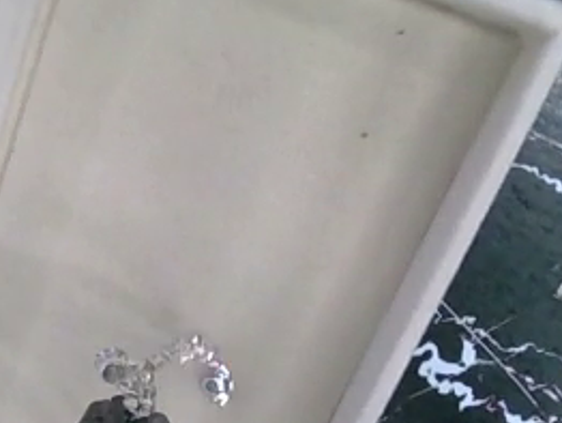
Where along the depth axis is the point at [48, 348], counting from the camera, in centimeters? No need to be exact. About 20 centimeters from the camera.
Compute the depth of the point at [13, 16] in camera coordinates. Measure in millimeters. Roughly 185 millimeters.
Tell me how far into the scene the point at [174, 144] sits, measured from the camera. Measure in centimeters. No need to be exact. 19 centimeters from the camera.
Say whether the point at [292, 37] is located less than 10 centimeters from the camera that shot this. nope
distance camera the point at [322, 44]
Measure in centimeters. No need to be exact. About 18 centimeters from the camera.
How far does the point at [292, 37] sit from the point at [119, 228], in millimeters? Somewhere around 56 millimeters.
